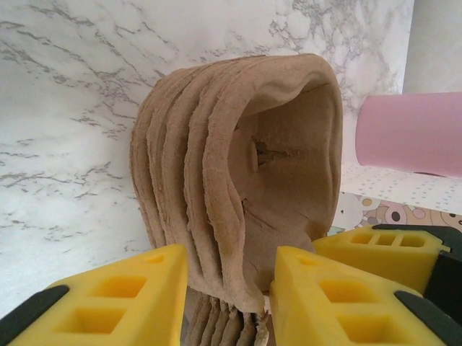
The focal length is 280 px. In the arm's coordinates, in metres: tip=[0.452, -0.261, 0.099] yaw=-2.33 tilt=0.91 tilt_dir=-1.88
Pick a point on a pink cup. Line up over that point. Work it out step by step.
Pink cup: pixel (411, 133)
Going straight down, the gripper lands at: (232, 259)
Offset right in the image ≈ 0.348 m
Offset up in the image ≈ 0.036 m
Image right, in the arm's axes = (cos(yaw), sin(yaw)) = (cos(-2.33), sin(-2.33)) = (-0.688, -0.725)
Image up, in the arm's axes = (-sin(yaw), cos(yaw)) = (0.725, -0.688)
Move = offset right × image right + offset up × image up = 0.348 × (-0.688, -0.725) + 0.036 × (0.725, -0.688) = (-0.213, -0.277) m
New position = tip + move = (0.452, -0.261) + (-0.213, -0.277) = (0.239, -0.538) m
Length of the move = √((-0.213)² + (-0.277)²) = 0.349 m
Lined up already (within 0.02 m)? 0.349 ≥ 0.02, so no
